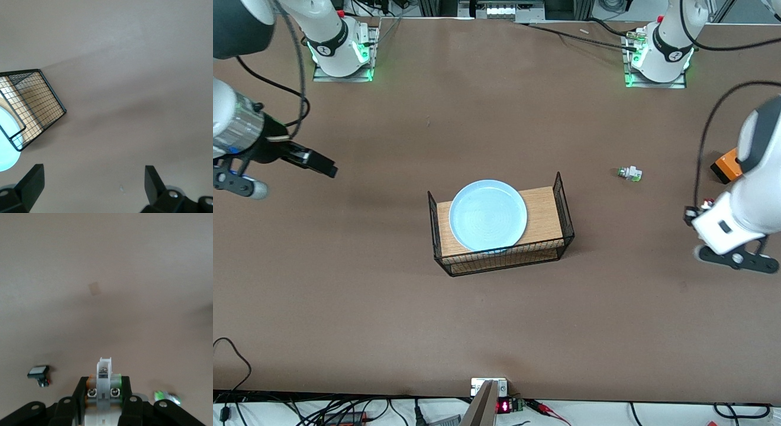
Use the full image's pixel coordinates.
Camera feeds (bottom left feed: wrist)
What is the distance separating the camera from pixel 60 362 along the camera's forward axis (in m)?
0.489

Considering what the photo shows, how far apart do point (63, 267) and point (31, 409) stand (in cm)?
36.3

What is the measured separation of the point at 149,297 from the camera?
403 millimetres

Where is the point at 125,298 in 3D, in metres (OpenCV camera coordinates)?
(0.045, -0.050, 0.413)

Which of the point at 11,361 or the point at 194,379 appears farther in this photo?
the point at 11,361

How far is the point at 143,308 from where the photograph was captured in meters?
0.413

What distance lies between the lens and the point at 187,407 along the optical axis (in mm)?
465

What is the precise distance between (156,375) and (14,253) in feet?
1.553

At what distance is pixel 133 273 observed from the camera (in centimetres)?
39.5

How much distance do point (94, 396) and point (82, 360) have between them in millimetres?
336

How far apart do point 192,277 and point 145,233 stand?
0.141m

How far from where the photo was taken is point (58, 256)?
41.2cm

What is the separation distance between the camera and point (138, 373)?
460mm

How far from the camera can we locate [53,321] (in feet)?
1.504

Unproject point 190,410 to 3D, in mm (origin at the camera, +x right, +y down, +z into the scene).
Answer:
(237, 256, 466)

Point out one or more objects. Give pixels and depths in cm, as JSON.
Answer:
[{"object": "white cap", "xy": [39, 373], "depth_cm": 47.0}, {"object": "red button", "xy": [103, 372], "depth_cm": 15.1}]

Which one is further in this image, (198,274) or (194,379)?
(194,379)

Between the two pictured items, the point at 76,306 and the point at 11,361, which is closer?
the point at 76,306
